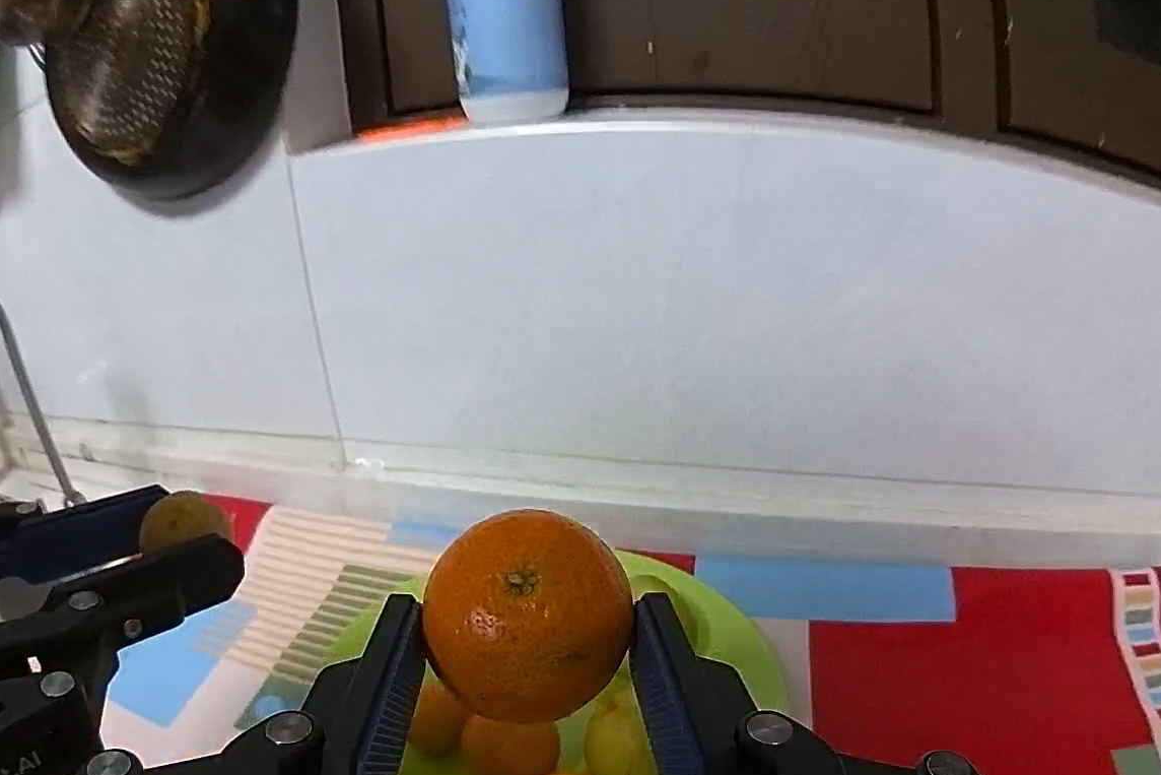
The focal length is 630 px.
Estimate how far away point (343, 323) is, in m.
0.36
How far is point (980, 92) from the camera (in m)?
0.25
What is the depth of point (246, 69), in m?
0.27
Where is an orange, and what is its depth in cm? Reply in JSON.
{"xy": [526, 605], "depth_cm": 10.2}
